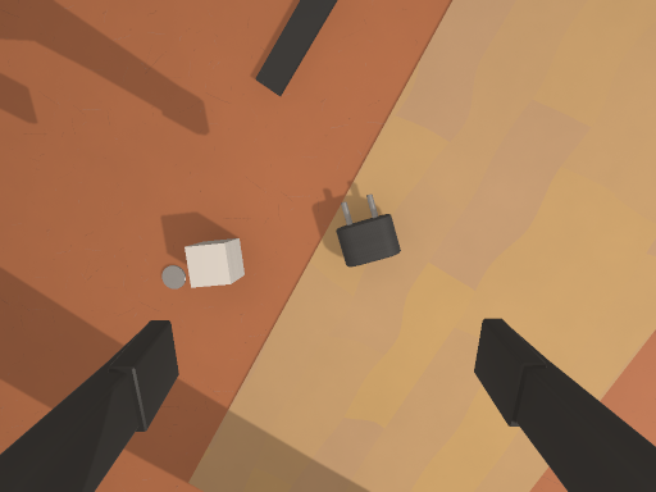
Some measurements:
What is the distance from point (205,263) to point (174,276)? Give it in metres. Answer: 0.051
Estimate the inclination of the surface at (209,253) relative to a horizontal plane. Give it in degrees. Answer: 0
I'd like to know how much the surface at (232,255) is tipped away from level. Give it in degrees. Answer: 89
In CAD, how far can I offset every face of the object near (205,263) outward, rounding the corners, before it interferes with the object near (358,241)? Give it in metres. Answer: 0.078
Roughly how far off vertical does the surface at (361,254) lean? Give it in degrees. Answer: 89
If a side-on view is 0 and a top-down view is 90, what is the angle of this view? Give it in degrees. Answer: 80
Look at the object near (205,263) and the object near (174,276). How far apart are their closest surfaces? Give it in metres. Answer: 0.019
